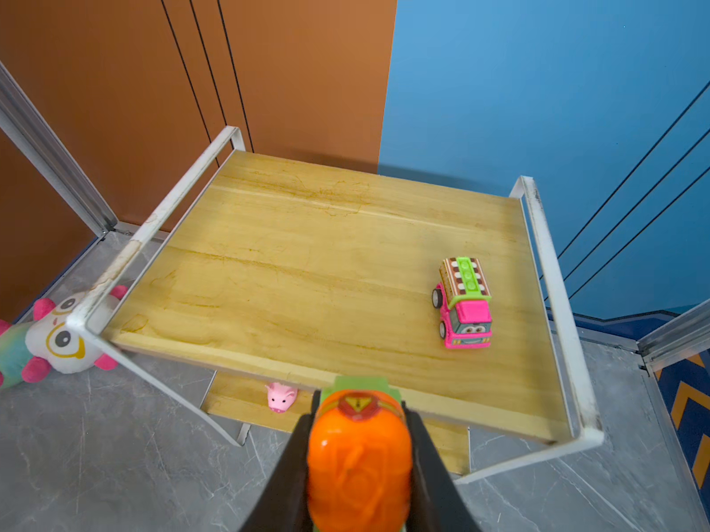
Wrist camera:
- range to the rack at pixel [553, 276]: 203mm.
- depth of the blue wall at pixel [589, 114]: 334mm.
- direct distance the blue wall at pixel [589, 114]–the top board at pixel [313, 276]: 363mm.
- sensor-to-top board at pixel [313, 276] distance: 224mm.
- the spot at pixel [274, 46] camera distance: 358mm.
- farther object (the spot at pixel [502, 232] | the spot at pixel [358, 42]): The spot at pixel [358, 42].
